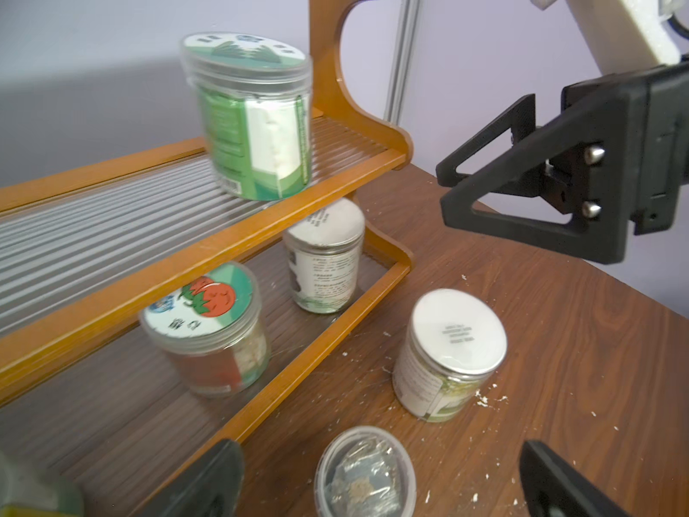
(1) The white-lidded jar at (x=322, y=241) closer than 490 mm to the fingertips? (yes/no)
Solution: Yes.
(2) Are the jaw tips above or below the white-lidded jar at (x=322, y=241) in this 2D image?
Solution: Below.
